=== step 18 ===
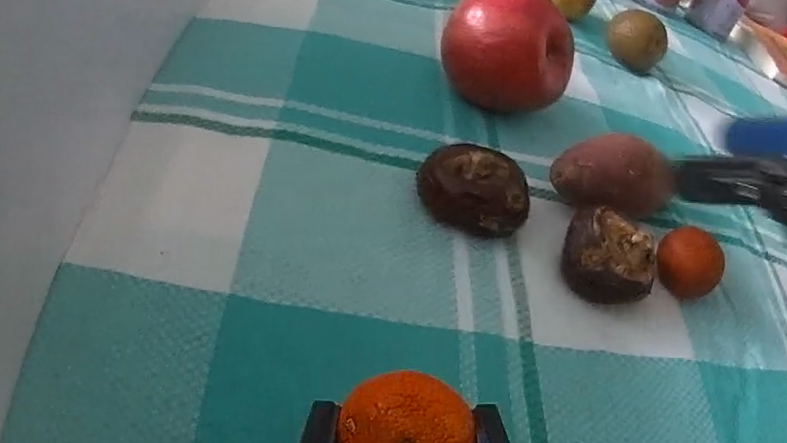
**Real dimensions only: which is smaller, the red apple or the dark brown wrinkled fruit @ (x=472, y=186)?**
The dark brown wrinkled fruit.

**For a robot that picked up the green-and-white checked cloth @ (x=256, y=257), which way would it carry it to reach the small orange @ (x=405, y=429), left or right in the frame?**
Right.

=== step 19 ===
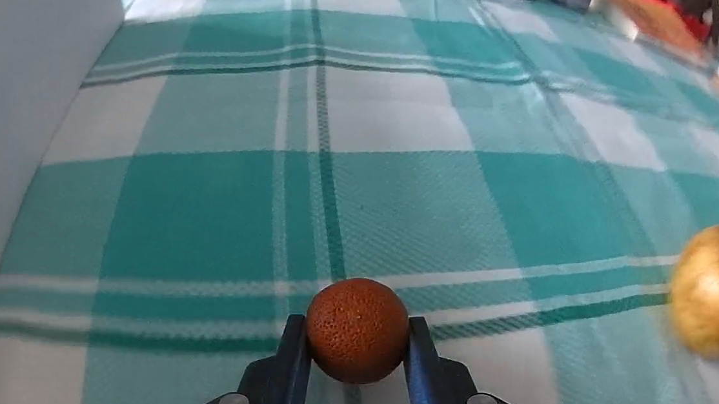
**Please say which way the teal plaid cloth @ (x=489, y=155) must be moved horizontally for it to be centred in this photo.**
Left.

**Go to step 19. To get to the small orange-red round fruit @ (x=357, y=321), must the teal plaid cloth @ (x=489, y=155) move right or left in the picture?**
Left.

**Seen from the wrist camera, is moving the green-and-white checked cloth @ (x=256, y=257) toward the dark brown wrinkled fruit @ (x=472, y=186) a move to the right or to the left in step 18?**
Right.

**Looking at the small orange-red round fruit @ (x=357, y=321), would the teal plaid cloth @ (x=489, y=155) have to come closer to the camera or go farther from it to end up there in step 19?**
Closer.

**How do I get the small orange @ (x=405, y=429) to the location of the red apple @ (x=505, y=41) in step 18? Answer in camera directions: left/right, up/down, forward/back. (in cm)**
Right 4.7 cm, up 13.7 cm and forward 11.9 cm.

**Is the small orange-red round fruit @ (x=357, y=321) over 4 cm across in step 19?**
No.

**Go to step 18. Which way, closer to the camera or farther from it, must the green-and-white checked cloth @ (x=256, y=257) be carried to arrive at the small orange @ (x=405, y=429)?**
Closer.

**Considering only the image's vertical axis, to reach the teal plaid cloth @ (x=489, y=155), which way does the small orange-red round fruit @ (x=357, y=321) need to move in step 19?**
Up.

